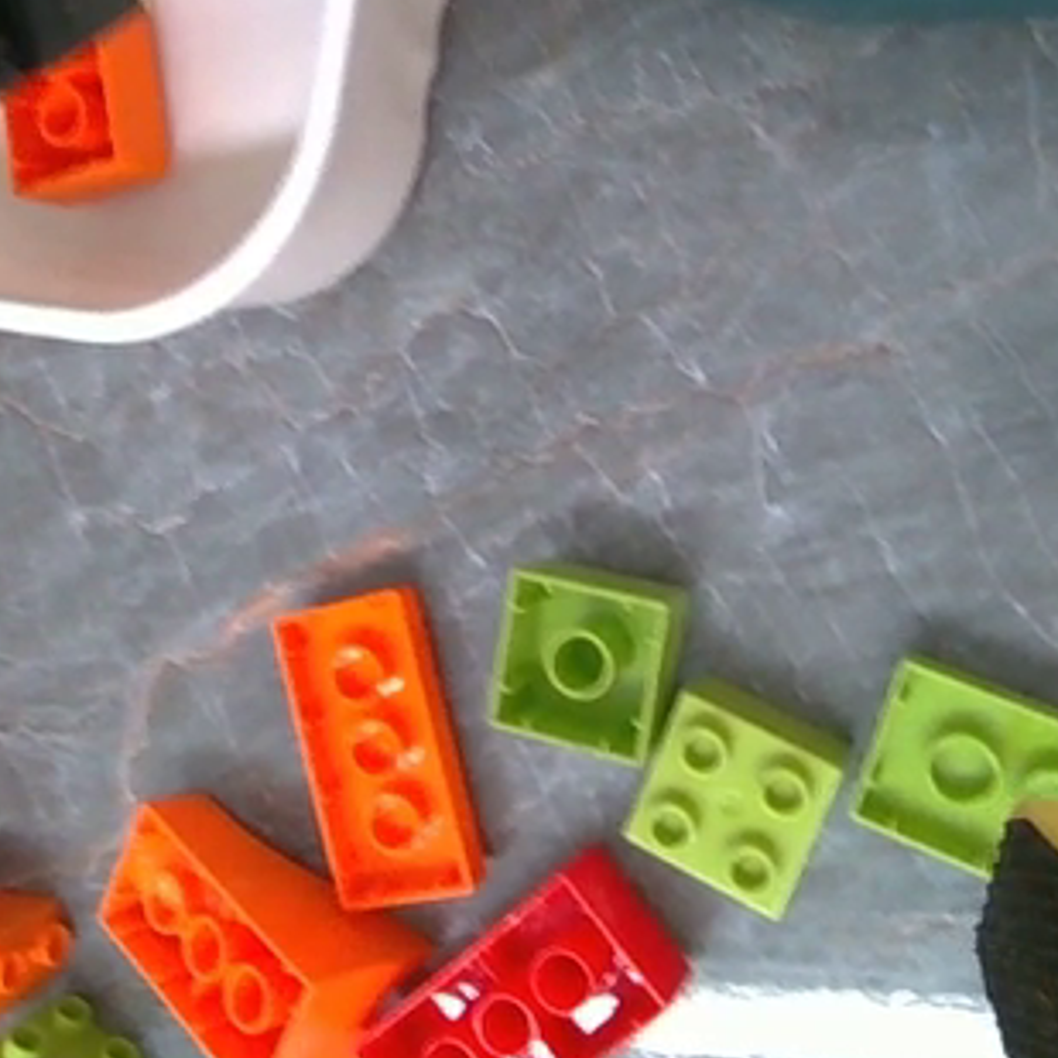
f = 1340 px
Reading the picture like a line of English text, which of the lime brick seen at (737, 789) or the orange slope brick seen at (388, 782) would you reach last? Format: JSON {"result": "the lime brick"}
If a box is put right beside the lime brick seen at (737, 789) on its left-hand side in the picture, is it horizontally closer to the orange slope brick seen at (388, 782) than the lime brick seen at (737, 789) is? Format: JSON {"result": "yes"}
